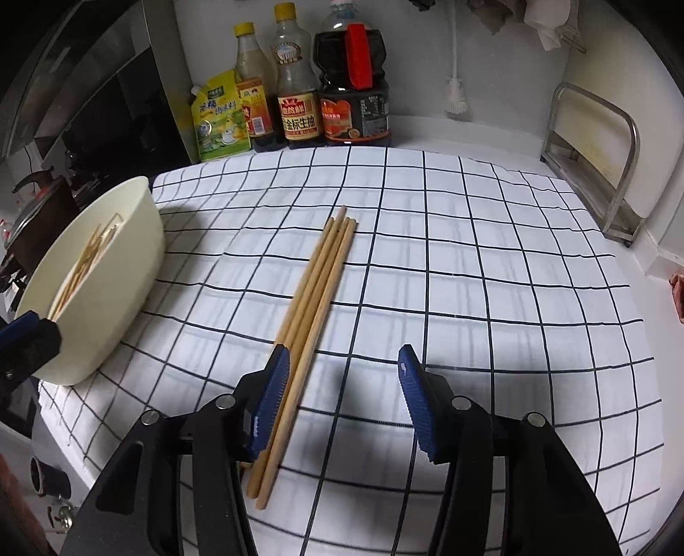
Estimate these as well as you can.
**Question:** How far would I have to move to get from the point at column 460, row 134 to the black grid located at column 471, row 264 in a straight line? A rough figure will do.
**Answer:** roughly 301 mm

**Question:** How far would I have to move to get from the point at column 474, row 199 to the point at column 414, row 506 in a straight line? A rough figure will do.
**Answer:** roughly 279 mm

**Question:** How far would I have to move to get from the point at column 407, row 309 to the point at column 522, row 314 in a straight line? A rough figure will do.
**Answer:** roughly 92 mm

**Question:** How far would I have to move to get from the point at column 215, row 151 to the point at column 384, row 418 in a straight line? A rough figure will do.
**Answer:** roughly 524 mm

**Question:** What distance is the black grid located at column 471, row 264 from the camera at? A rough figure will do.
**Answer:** roughly 198 mm

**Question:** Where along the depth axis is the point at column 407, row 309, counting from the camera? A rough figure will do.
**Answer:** roughly 180 mm

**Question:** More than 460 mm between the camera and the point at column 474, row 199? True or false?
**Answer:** false

